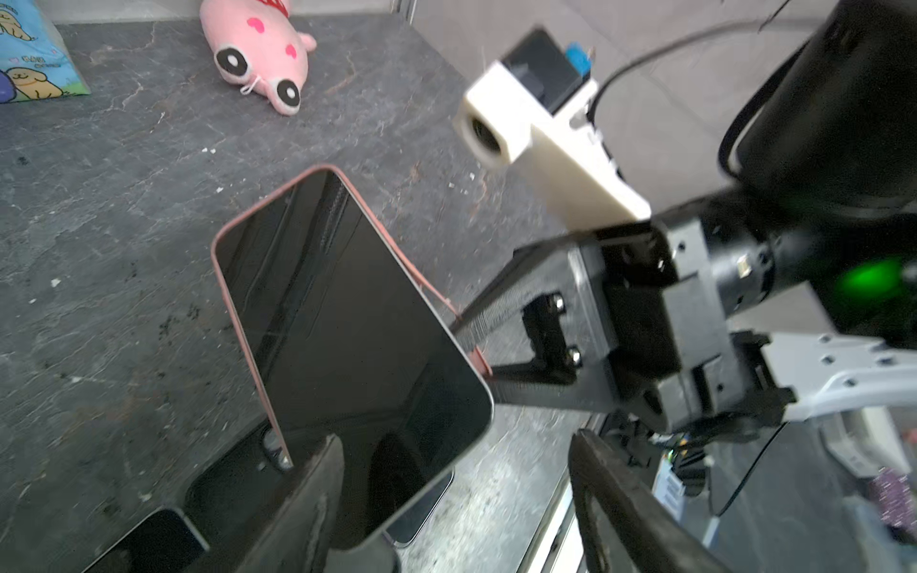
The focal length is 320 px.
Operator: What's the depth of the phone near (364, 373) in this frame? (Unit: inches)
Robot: 5.0
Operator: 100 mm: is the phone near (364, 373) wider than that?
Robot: No
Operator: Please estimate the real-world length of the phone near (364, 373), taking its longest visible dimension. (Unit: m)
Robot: 0.151
